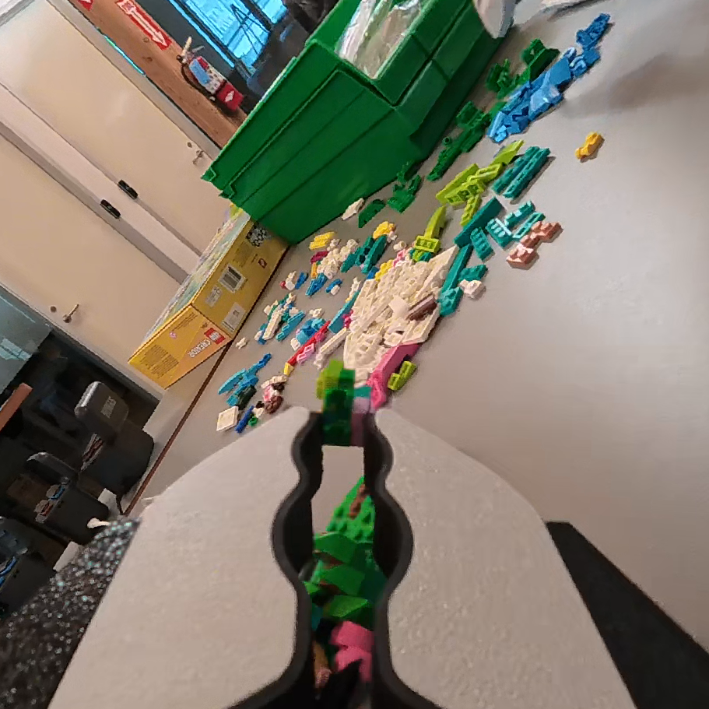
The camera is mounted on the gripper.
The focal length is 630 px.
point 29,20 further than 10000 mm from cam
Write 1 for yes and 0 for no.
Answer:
0
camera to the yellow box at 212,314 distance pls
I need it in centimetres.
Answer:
About 70.3 cm.
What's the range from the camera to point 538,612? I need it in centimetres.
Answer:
About 7.6 cm.
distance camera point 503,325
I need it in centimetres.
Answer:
About 28.6 cm.
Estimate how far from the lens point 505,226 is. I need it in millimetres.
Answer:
About 350 mm.
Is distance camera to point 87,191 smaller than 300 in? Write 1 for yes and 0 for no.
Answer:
1
